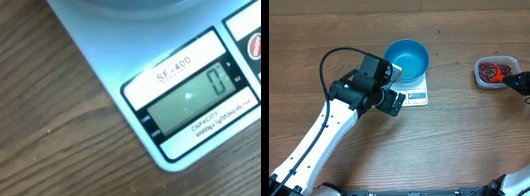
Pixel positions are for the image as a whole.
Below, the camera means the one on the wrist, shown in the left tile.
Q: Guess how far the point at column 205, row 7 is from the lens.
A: about 9.5 inches
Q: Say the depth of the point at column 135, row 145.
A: about 10.4 inches
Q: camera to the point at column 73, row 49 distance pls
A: about 10.8 inches
